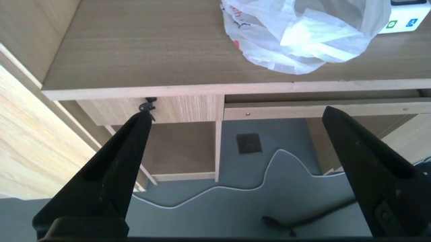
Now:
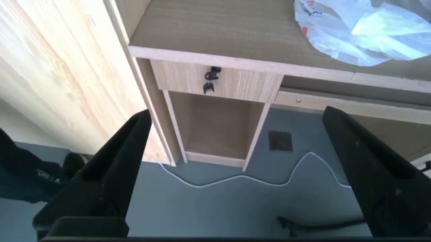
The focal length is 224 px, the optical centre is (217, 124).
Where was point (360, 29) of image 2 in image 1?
[288, 40]
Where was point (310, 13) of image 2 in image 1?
[239, 25]
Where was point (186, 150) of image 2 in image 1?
[151, 173]
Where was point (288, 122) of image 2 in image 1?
[253, 123]
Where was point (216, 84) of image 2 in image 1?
[156, 112]
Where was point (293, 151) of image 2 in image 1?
[263, 151]
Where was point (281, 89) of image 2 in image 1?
[226, 106]
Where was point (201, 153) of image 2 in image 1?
[169, 173]
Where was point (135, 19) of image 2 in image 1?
[45, 57]
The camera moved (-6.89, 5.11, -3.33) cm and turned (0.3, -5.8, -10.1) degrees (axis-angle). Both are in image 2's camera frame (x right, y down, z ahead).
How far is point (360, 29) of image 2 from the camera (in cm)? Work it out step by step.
Match in image 1: (288, 40)
Lens distortion: small
With the camera's turn undone = (288, 40) rotated by (-0.3, 5.8, 10.1) degrees = (328, 54)
Shift in x = 328 - 360 = -32 px
Pixels from centre = 328 - 217 = 111 px
Depth = (focal length * move right - pixels from centre * move ahead) / shift = (224 * (-6.89) - 111 * (-3.33)) / (-32) = (-1543.36 - (-369.63)) / (-32) = -1173.73 / (-32) = 36.7 cm
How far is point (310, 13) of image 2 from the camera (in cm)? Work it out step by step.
Match in image 1: (239, 25)
Lens distortion: small
With the camera's turn undone = (239, 25) rotated by (-0.3, 5.8, 10.1) degrees = (279, 32)
Shift in x = 279 - 310 = -31 px
Pixels from centre = 279 - 217 = 62 px
Depth = (focal length * move right - pixels from centre * move ahead) / shift = (224 * (-6.89) - 62 * (-3.33)) / (-31) = (-1543.36 - (-206.46)) / (-31) = -1336.9 / (-31) = 43.1 cm
